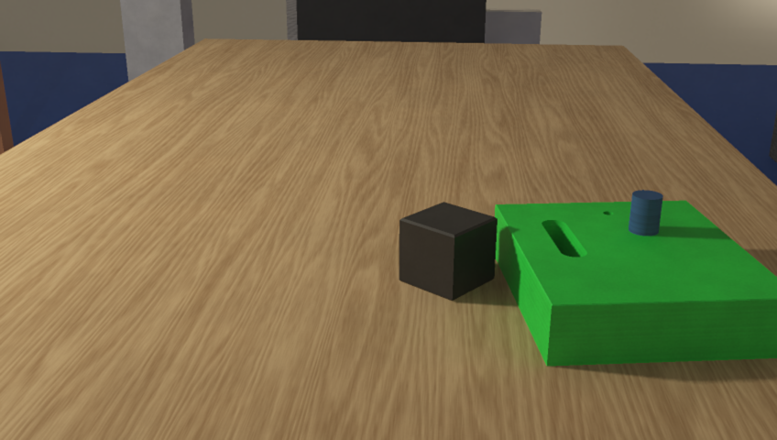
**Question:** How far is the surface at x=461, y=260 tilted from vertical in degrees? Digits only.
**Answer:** 0

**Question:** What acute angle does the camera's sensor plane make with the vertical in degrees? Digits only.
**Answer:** 21

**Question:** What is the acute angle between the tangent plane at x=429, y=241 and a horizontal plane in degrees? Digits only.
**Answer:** 90

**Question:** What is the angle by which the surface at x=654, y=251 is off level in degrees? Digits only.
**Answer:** 0

